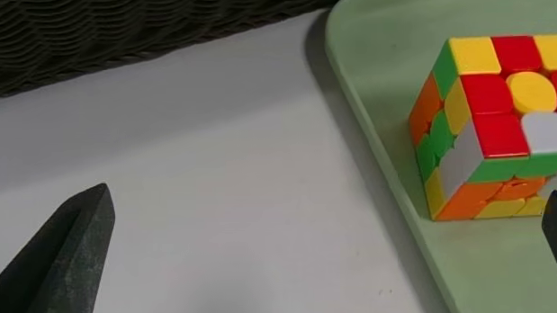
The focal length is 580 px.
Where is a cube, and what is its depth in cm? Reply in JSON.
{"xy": [512, 129], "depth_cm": 21.0}
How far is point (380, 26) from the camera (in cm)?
29.9
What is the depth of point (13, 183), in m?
0.249
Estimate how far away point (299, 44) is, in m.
0.293
